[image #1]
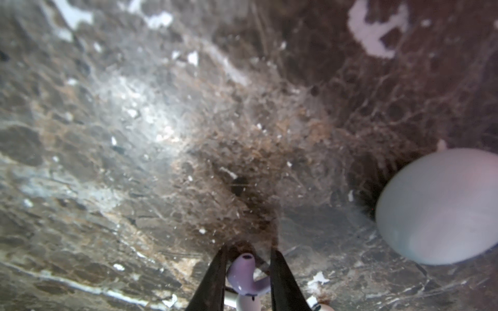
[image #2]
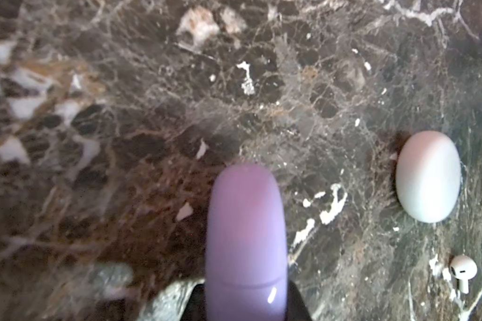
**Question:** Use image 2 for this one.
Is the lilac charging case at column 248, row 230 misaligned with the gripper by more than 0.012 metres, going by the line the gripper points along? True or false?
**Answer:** true

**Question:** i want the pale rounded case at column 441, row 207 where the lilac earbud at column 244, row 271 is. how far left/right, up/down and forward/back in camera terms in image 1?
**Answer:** 0.072 metres to the left, 0.039 metres down and 0.029 metres forward

